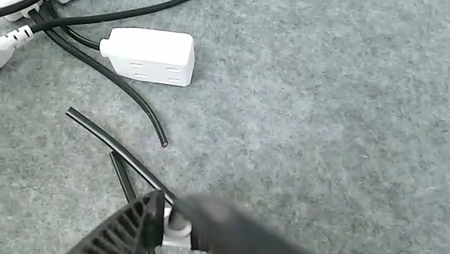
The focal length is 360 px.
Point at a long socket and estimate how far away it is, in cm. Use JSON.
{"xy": [150, 58], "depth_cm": 21.3}
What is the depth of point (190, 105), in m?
0.229
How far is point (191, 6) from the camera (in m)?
0.260
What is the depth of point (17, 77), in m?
0.239
